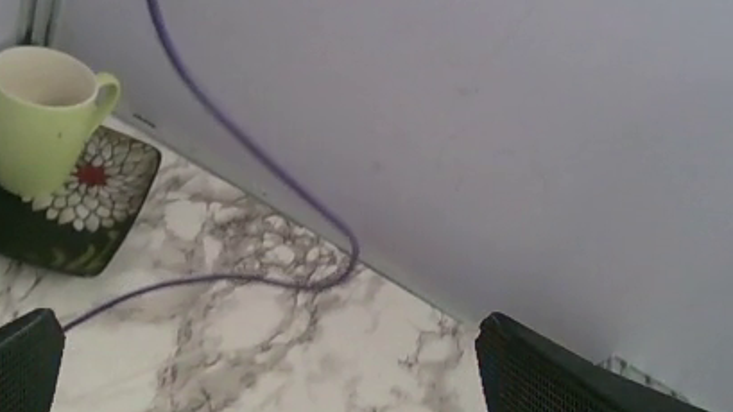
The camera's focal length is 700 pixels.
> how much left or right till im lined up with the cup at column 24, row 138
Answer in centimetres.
For the cup at column 24, row 138: 18.9 cm to the left.
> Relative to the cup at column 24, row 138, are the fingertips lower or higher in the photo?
The fingertips are lower in the photo.
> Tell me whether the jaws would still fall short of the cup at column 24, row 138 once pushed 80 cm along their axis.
no
